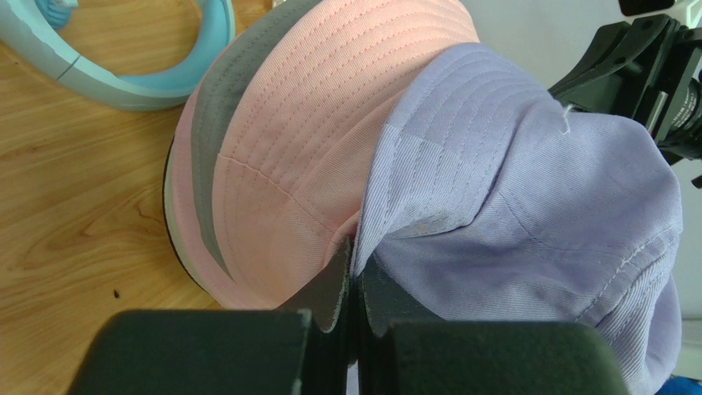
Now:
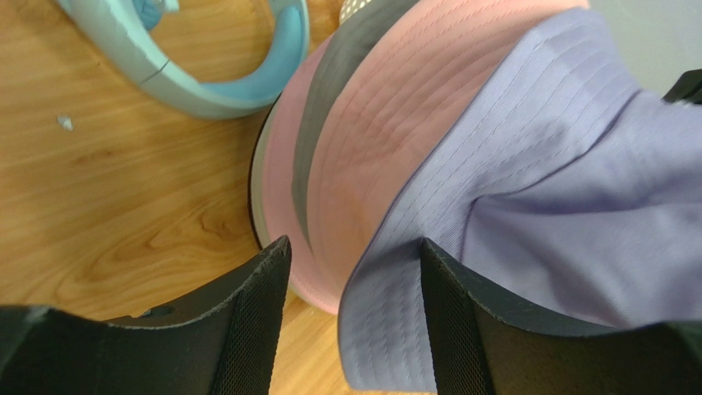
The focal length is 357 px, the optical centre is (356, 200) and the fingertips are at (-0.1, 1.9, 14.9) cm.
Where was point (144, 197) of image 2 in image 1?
[76, 188]
